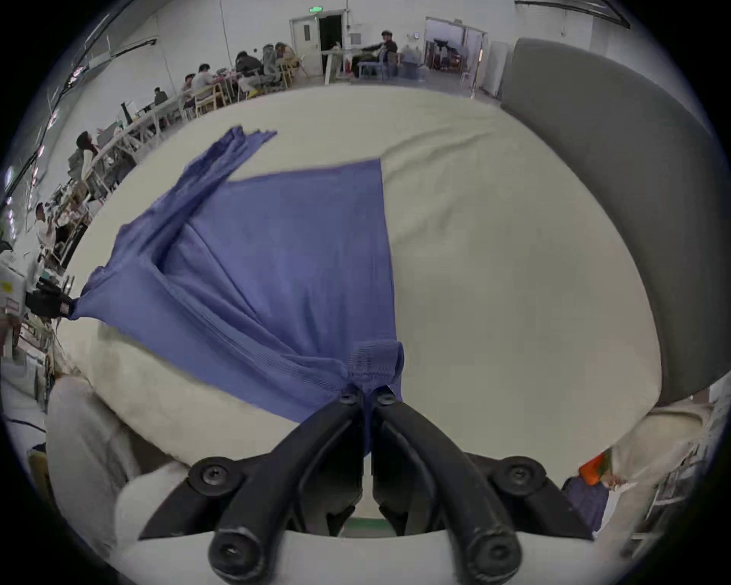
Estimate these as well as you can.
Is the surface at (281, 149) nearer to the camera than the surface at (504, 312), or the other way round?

surface at (504, 312)

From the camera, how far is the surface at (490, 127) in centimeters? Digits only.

49.4

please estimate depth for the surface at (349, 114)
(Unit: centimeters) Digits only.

47.7

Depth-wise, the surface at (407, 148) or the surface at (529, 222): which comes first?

surface at (529, 222)

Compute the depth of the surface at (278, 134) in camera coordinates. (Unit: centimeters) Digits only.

42.1

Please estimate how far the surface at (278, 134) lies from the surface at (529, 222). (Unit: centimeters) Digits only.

57.8

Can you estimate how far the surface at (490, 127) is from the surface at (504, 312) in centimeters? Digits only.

67.3

